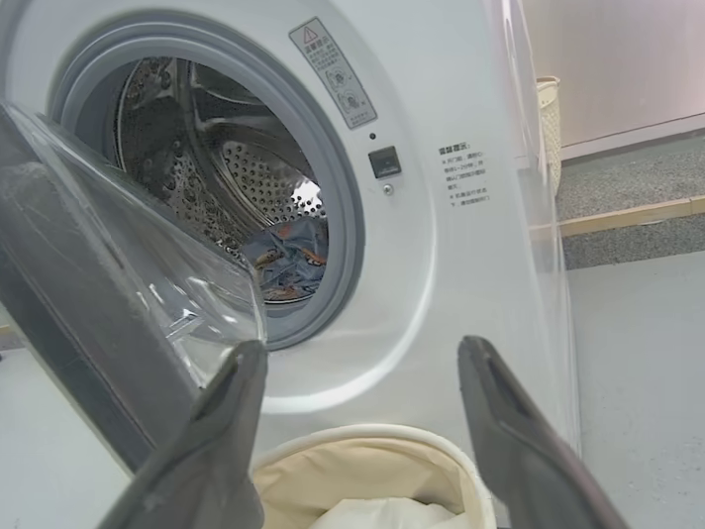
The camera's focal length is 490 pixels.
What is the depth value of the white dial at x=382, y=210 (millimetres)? I don't see the white dial anywhere in the frame.
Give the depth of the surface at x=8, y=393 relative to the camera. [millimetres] Roughly 1648 millimeters.
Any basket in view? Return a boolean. True
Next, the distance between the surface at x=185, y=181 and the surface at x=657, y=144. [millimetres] Roughly 1038 millimeters.
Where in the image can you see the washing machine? x=443, y=257
